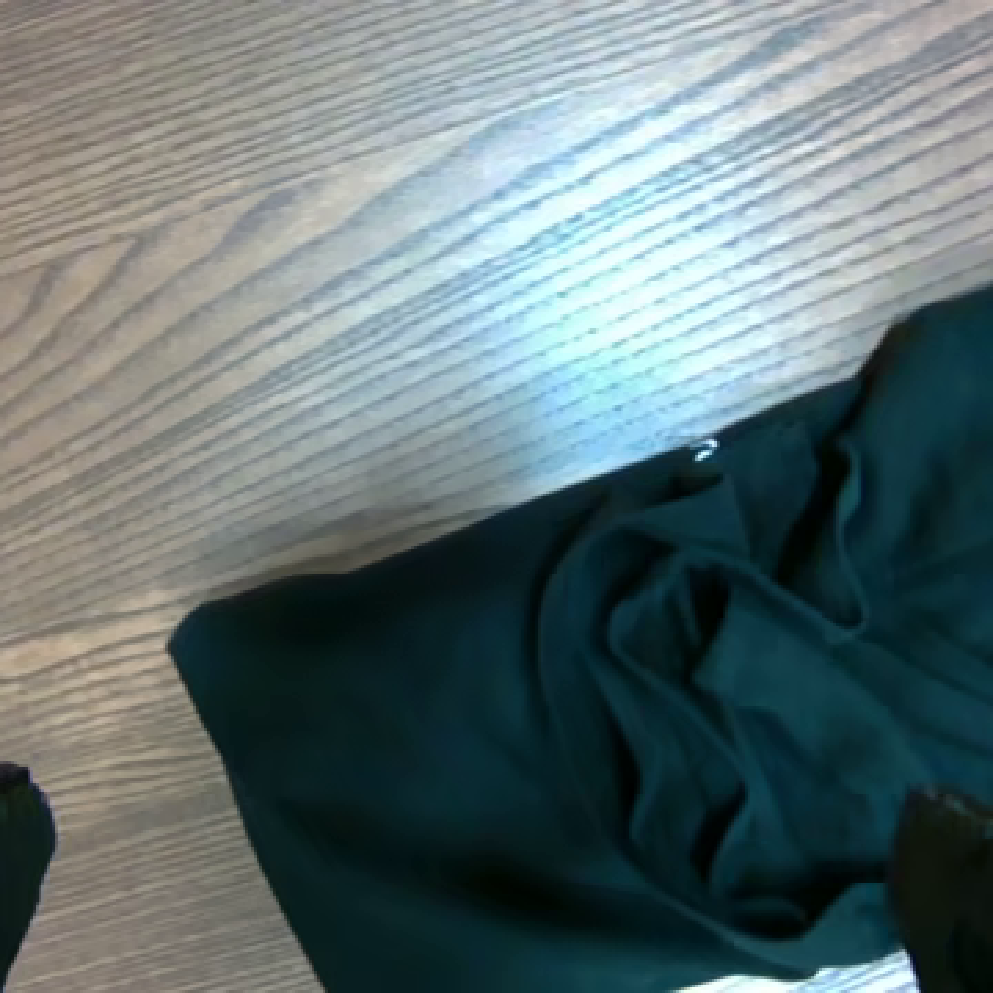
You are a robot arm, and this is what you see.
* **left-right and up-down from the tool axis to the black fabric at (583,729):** Right 33 mm, then down 105 mm
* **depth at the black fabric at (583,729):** 263 mm
